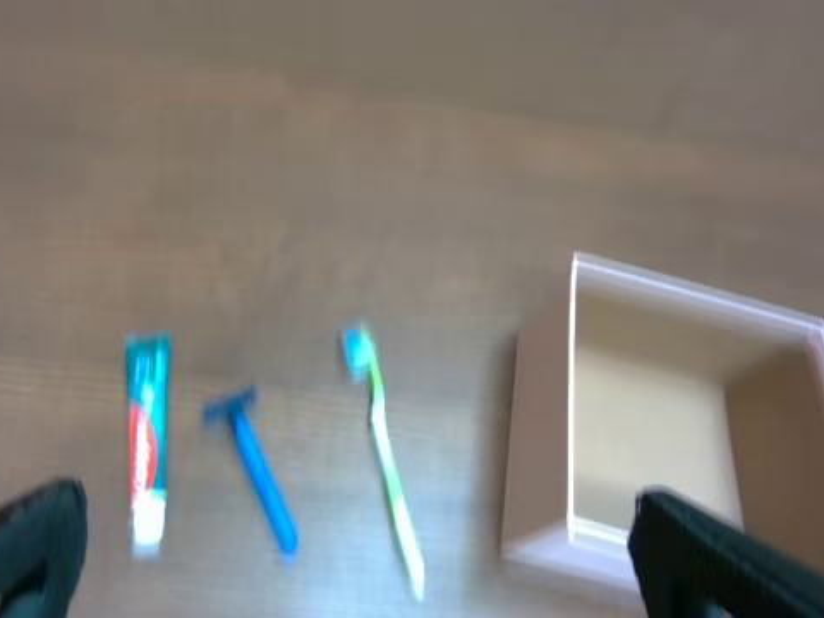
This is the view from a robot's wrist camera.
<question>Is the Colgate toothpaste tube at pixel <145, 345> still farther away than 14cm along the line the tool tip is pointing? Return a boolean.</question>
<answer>true</answer>
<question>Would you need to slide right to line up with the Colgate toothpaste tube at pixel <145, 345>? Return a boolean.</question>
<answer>false</answer>
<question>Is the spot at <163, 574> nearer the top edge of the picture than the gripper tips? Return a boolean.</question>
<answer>false</answer>
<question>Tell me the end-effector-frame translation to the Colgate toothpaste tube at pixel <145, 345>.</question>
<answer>left 16.2cm; down 13.4cm; forward 29.0cm</answer>
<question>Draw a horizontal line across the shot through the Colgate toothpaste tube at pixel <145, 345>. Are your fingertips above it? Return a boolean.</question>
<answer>false</answer>
